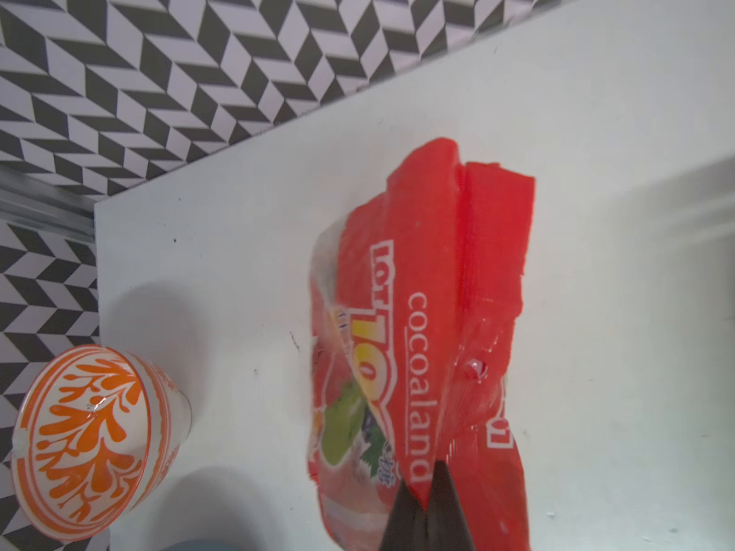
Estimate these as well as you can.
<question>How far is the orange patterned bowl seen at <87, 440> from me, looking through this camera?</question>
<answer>25.9 cm.</answer>
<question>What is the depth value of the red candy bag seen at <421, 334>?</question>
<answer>9.3 cm.</answer>
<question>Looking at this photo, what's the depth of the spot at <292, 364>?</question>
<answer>25.8 cm.</answer>
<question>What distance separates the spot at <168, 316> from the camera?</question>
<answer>31.5 cm.</answer>
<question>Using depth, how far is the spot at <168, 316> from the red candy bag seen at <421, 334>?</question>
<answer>29.9 cm.</answer>
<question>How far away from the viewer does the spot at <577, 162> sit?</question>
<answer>21.3 cm.</answer>
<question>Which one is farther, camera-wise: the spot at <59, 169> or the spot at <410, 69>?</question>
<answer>The spot at <59, 169>.</answer>
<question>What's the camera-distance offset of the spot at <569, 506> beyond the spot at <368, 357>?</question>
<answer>7.2 cm.</answer>
